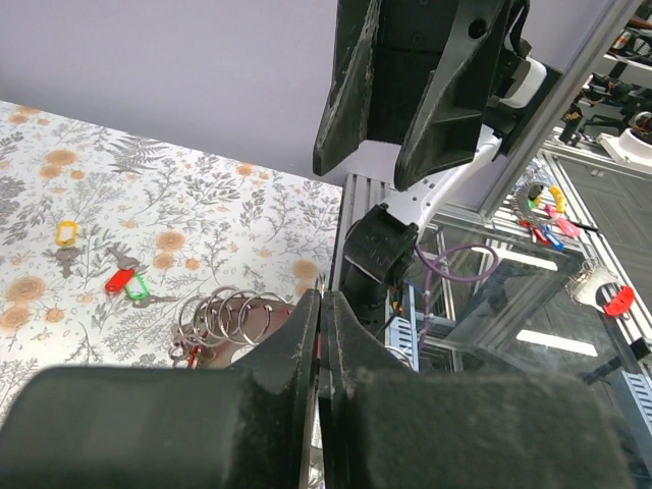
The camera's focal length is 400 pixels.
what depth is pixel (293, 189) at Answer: 75.4cm
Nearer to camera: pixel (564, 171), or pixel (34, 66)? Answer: pixel (34, 66)
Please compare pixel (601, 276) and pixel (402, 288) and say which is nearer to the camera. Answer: pixel (402, 288)
